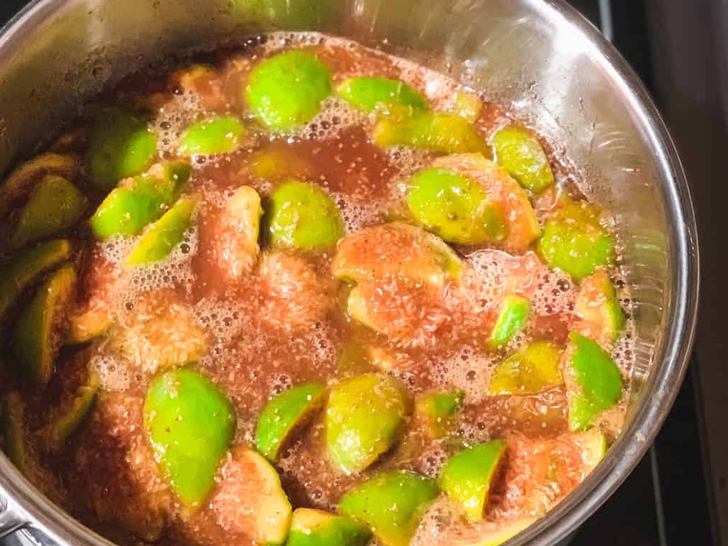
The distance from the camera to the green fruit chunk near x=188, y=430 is 423 mm.
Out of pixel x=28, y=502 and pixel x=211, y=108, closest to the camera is pixel x=28, y=502.
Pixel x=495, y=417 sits 435 mm from the camera.
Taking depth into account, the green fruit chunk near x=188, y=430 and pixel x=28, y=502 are 75 mm apart.
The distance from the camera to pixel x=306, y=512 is 410 mm.
